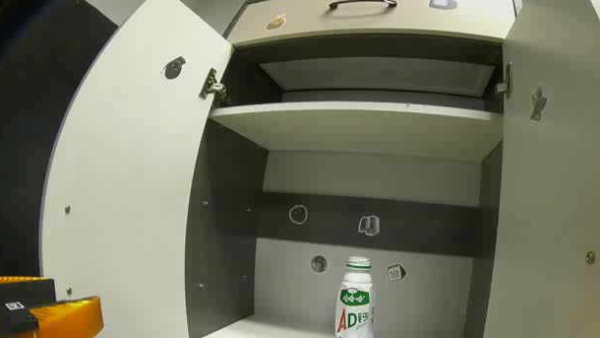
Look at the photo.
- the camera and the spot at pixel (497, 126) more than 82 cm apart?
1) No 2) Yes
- 1) No
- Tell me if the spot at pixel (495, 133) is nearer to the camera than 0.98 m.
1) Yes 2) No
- 1) Yes
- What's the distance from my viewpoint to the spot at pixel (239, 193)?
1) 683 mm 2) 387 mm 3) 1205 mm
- 1) 683 mm
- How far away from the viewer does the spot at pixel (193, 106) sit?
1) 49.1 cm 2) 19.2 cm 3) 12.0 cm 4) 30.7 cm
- 1) 49.1 cm
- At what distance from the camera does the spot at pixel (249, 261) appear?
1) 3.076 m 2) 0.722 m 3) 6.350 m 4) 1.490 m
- 2) 0.722 m
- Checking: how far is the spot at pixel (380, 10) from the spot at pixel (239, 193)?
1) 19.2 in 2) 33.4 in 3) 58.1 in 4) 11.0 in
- 1) 19.2 in
